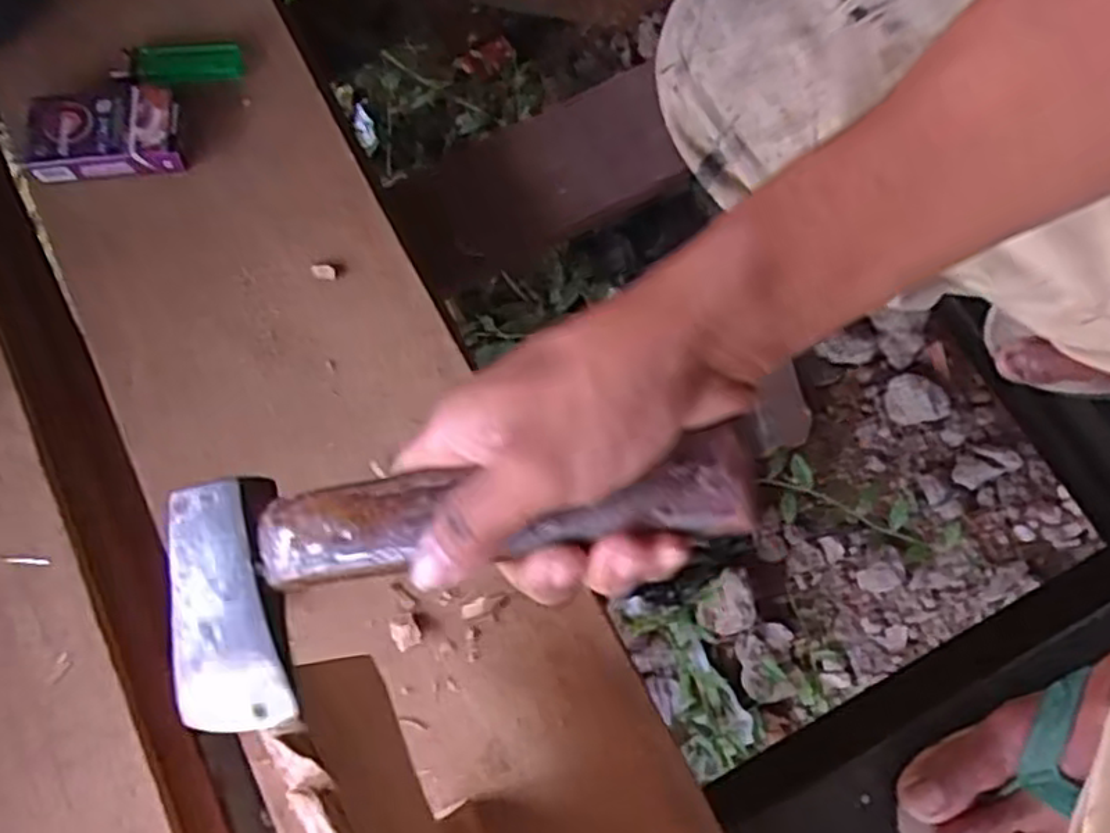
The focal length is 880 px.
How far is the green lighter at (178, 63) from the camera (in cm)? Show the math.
Edges: (110, 73), (245, 65)
Real size ≈ 8.7 cm
Size in pixels = sqrt((245 - 110)^2 + (73 - 65)^2) = 135 px
Distance = focal length * real size / size in pixels = 880 * 8.7 / 135 = 56.7 cm
